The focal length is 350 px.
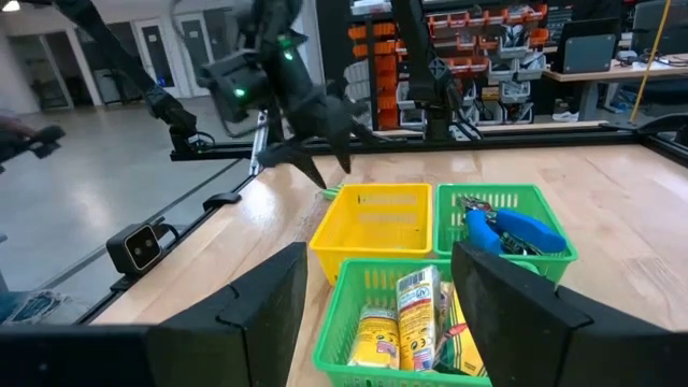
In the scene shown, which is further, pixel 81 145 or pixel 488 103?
pixel 81 145

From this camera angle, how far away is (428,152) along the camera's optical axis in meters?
0.734

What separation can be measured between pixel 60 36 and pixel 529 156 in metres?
5.538

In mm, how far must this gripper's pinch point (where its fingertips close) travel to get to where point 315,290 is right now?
269

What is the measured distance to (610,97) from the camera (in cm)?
252.4

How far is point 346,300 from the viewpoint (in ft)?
0.908

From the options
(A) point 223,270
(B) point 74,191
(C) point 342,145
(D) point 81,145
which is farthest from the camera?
(D) point 81,145

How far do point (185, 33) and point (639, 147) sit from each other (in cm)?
463.8

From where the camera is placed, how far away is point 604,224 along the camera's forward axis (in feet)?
1.370

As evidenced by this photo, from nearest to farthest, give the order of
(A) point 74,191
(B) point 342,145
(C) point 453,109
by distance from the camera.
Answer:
(B) point 342,145
(C) point 453,109
(A) point 74,191

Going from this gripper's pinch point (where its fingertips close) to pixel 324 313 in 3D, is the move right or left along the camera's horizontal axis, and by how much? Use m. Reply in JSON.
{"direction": "left", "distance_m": 0.028}

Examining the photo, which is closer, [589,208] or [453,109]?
[589,208]

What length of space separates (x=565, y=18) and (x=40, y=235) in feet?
12.278

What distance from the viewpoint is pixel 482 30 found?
6.784 feet

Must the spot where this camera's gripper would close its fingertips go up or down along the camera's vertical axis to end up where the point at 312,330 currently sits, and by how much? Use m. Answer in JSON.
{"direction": "down", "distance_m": 0.103}

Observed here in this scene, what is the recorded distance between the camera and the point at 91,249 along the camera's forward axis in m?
2.214

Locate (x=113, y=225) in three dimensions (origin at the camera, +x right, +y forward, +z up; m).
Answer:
(-1.658, 2.504, -0.211)

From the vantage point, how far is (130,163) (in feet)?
12.582

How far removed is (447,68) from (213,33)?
13.710 ft

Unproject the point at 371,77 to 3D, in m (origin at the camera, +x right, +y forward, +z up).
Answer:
(0.205, 2.466, 0.836)

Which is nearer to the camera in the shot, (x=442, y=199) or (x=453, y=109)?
(x=442, y=199)

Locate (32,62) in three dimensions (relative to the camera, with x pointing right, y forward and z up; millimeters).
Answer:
(-3752, 4186, 1615)

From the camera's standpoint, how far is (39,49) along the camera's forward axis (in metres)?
4.200

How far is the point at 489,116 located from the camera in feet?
7.542

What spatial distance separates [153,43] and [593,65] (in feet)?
14.694

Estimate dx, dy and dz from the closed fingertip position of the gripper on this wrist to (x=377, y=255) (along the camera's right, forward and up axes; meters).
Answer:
(0.021, 0.201, -0.034)

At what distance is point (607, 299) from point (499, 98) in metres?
2.176
